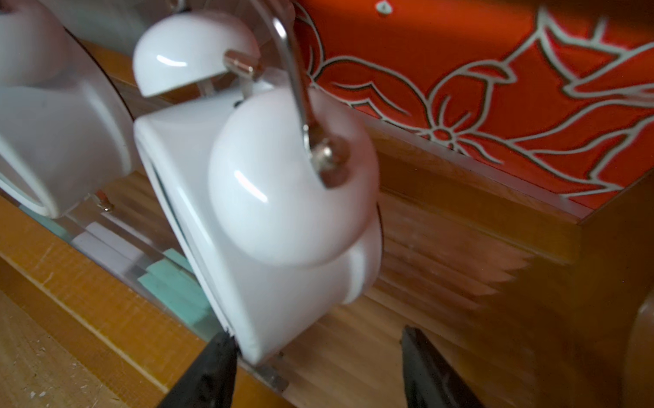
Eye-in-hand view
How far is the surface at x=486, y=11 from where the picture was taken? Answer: 28 centimetres
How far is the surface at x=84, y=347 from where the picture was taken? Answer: 24 centimetres
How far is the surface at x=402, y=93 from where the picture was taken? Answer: 39 centimetres
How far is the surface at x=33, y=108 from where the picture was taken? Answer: 10 centimetres
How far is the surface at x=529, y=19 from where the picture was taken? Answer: 27 centimetres
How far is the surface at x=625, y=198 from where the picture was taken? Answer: 14 centimetres
